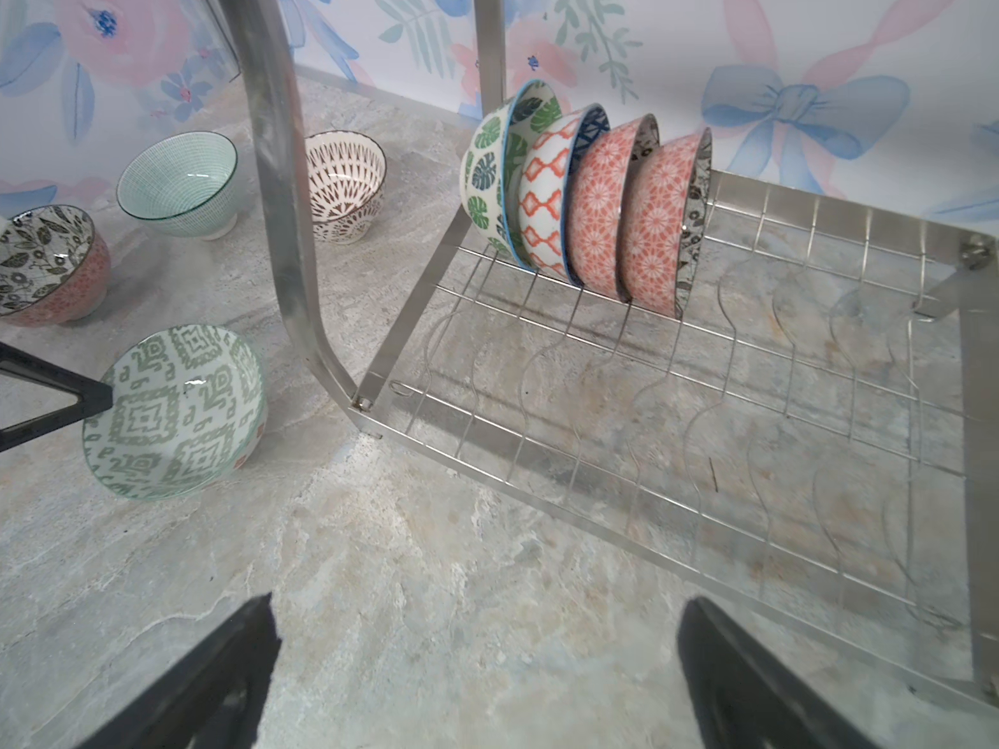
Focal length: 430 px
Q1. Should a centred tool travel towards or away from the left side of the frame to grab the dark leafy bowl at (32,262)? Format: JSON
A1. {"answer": "towards"}

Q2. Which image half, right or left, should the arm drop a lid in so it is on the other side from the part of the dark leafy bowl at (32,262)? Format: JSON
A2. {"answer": "right"}

